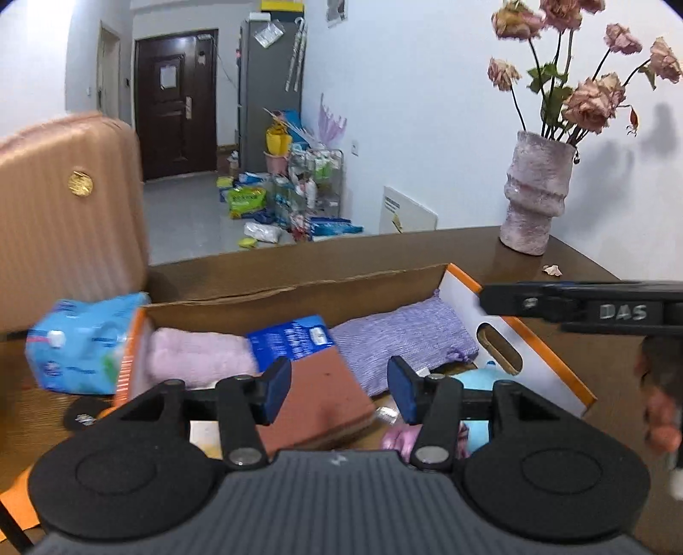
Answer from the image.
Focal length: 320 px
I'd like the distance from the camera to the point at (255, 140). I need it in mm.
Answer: 2559 millimeters
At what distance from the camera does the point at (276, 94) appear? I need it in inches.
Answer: 94.1 inches
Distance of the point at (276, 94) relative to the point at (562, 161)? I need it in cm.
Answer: 260.2 centimeters
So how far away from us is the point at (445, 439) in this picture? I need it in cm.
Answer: 6.5 centimeters
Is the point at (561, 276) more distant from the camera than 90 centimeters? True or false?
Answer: False
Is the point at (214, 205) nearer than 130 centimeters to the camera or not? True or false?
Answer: False
